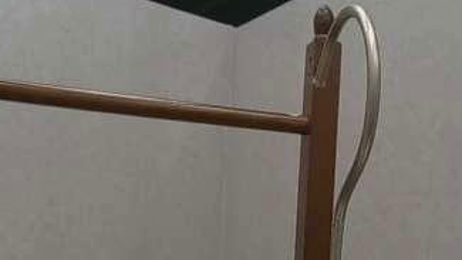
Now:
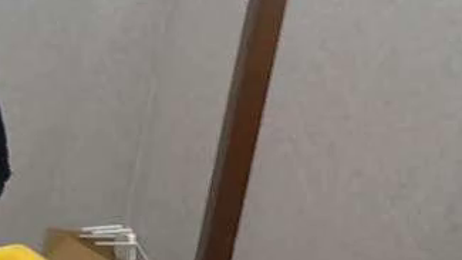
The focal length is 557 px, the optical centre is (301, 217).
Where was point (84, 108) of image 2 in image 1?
[165, 215]
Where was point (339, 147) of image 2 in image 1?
[410, 220]
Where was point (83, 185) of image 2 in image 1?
out of view
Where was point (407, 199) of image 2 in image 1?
out of view
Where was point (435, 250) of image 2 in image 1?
out of view
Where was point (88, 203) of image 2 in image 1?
out of view
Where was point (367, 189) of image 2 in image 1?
out of view
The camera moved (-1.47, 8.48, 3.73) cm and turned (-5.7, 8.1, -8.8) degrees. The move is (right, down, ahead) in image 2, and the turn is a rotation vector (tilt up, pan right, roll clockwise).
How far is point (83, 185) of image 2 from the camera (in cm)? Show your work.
In image 1: out of view, so can't triangulate
Estimated depth: about 228.0 cm
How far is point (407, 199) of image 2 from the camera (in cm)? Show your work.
In image 1: out of view, so can't triangulate
Estimated depth: about 146.9 cm
